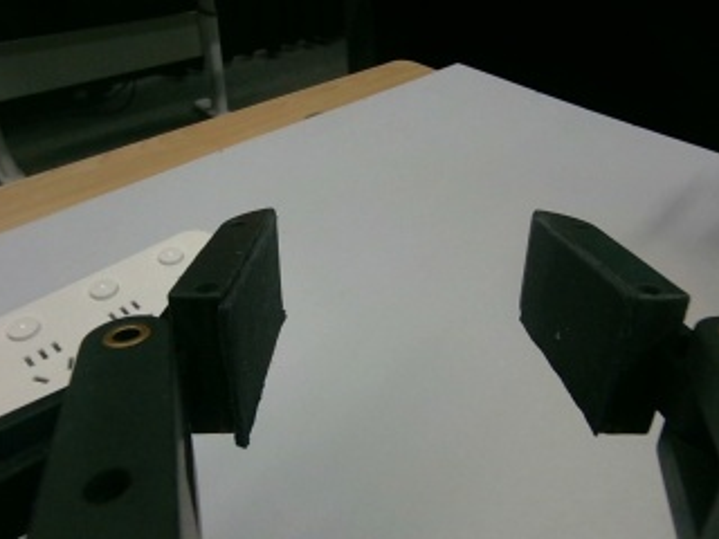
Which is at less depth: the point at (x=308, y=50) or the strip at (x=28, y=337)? The strip at (x=28, y=337), by the look of it.
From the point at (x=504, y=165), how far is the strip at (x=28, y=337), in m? The distance is about 0.410 m.
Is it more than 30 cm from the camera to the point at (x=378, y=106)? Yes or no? yes
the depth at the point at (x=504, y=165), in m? That's 0.476 m.
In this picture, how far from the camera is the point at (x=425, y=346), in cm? It's about 29.7 cm away.
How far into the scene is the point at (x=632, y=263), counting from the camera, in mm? 83 mm from the camera.
